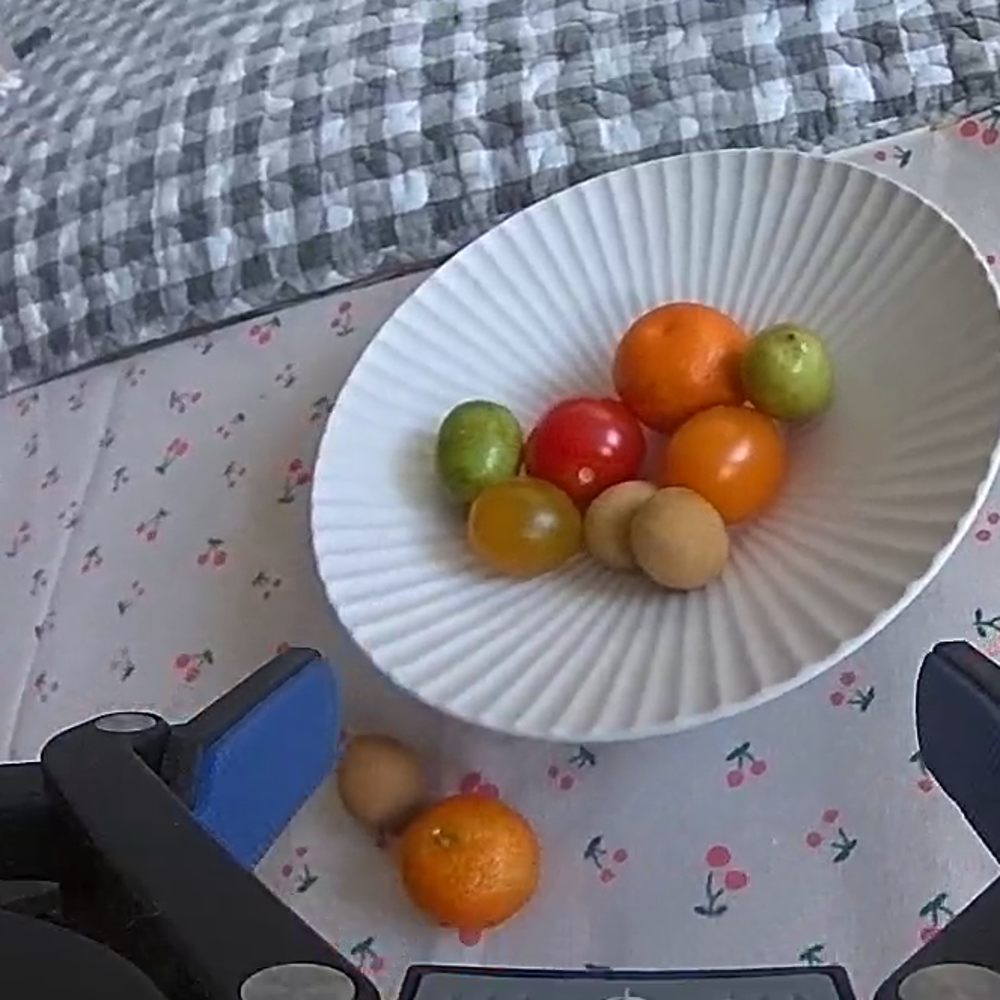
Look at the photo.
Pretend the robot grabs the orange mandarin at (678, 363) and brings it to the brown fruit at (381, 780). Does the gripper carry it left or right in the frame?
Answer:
left
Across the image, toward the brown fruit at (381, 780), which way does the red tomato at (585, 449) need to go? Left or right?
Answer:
left
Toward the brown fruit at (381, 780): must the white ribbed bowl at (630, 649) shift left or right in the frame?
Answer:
left
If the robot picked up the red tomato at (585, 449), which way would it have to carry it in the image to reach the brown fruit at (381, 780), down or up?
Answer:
down
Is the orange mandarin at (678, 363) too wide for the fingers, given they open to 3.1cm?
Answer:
yes
